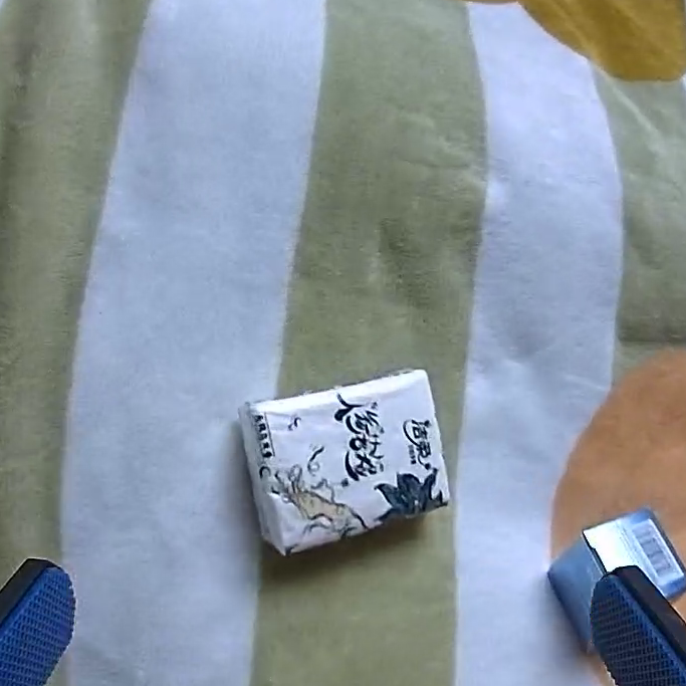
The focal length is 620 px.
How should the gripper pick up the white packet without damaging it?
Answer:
Close the fingers gently on two opposite sides, since the soft packet could be crushed by a hard squeeze.
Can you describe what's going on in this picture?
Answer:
A small white packet printed with dark characters and a plant-like design lies on a soft fabric with green and pale stripes. A blue box with a barcode sits at the lower right, partly hidden by one of the gripper's two blue textured fingers. Rounded orange-brown and mustard-yellow patches also show on the fabric along the right side.
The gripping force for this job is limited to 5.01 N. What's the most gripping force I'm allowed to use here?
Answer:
You can use up to 5.01 N of gripping force.
Could you tell me the width of the white tissue pack at (344, 458) in m?
Answer:
About 0.065 m across.
What's the range from the camera to the white tissue pack at (344, 458) in m?
Answer:
Around 0.199 m.
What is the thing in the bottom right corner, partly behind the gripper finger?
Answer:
A small blue box with a barcode
